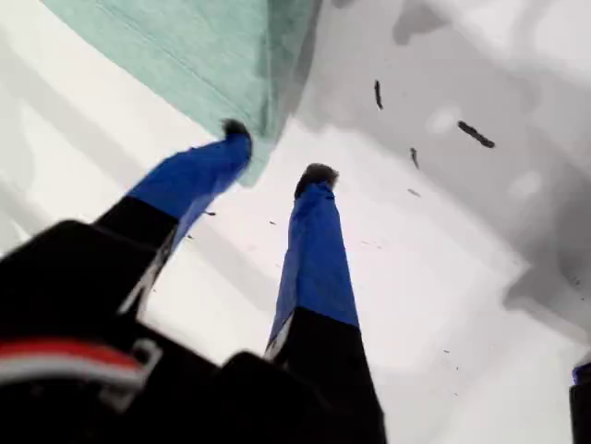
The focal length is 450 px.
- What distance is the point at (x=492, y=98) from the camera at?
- 14.7 cm or so.
